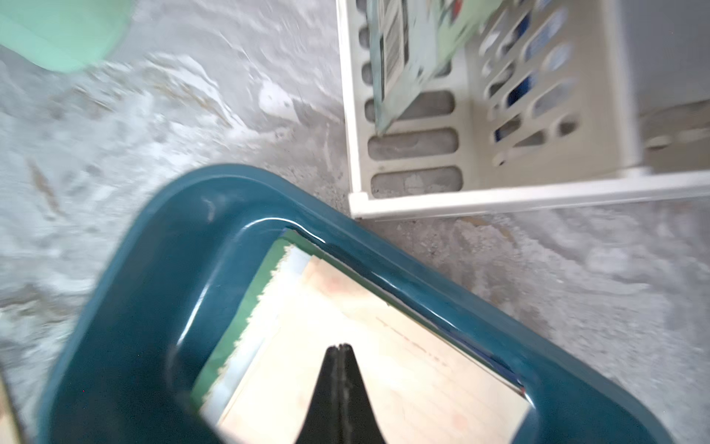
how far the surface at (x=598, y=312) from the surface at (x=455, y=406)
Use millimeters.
Around 108 mm.
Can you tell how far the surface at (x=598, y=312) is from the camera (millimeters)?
Around 156 mm.
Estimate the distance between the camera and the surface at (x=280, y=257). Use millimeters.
Around 152 mm.
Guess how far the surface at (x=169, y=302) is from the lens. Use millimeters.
Around 151 mm.
